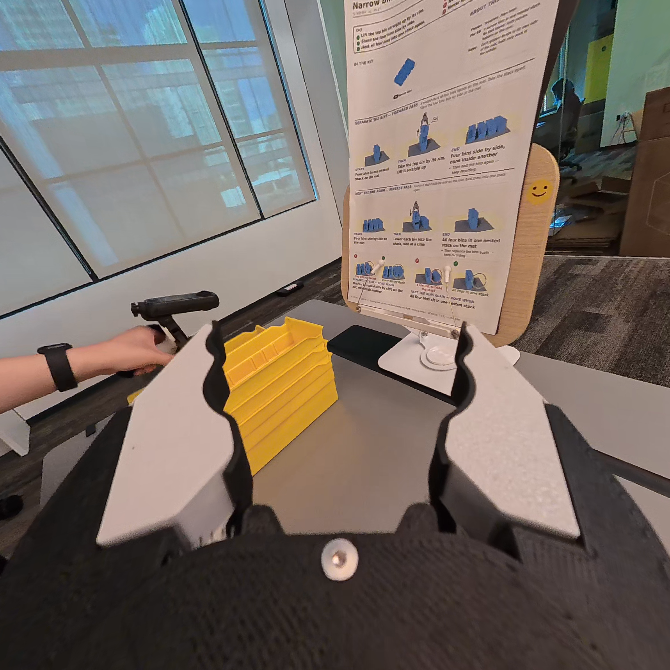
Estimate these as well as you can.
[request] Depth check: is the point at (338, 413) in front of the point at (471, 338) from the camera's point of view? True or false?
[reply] False
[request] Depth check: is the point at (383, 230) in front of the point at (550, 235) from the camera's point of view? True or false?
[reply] True
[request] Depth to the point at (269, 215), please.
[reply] Somewhere near 3.31 m.
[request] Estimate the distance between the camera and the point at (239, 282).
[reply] Its depth is about 3.16 m.
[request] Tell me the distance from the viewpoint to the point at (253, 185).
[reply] Roughly 3.13 m from the viewpoint.
